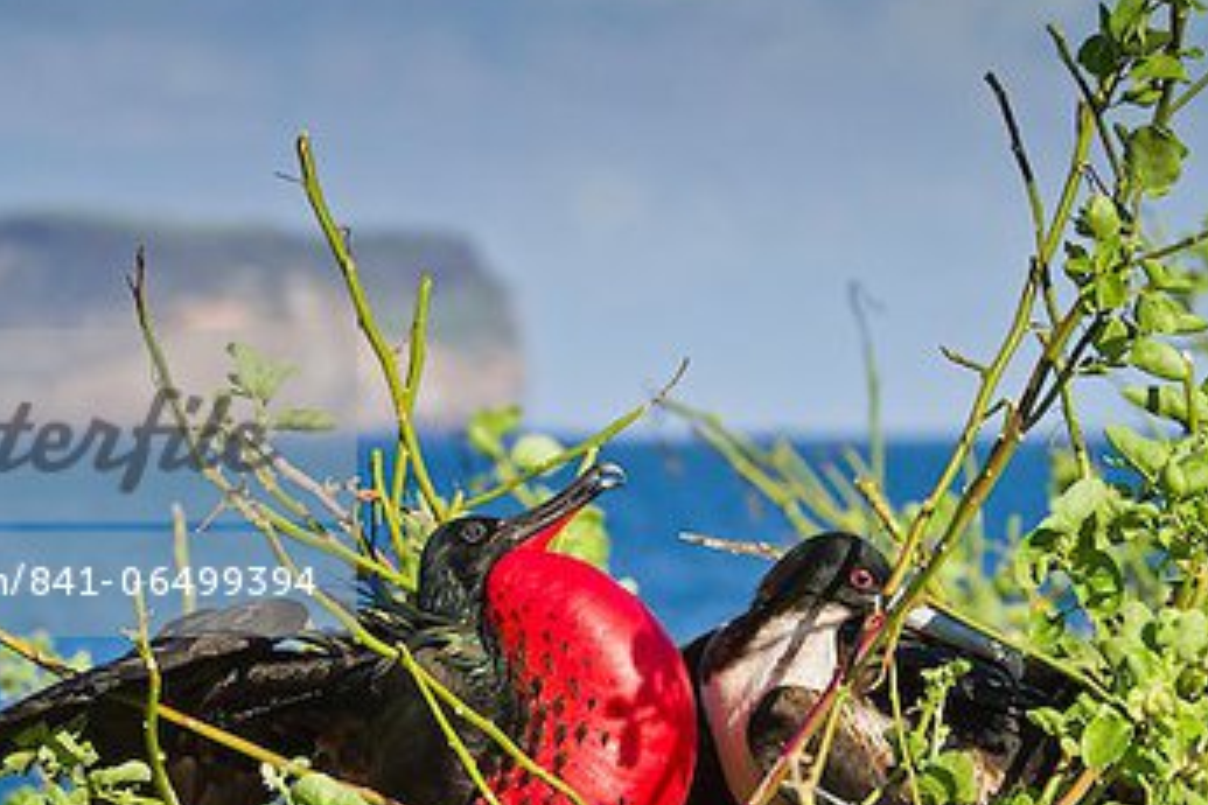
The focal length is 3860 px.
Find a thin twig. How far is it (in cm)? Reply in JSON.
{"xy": [369, 323], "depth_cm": 313.0}
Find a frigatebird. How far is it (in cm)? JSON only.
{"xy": [376, 705], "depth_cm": 322.1}
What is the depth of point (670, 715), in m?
3.167
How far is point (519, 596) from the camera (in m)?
3.218
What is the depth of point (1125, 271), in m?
2.683
